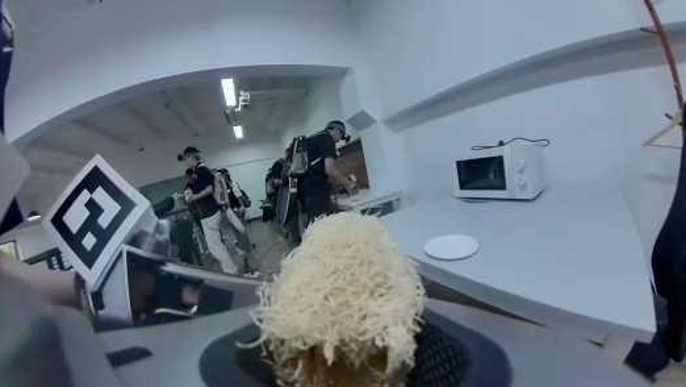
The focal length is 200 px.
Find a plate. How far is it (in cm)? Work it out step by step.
Position in the image: (451, 246)
Endpoints: (423, 247), (479, 247)
Apparent size = 479 − 423 = 56 px
True size ≈ 15.2 cm
Distance from the camera = focal length × true size ÷ apparent size = 200 × 15.2 ÷ 56 = 54.3 cm
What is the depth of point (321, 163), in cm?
168.3
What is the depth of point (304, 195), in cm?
166.9
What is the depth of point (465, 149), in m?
1.356
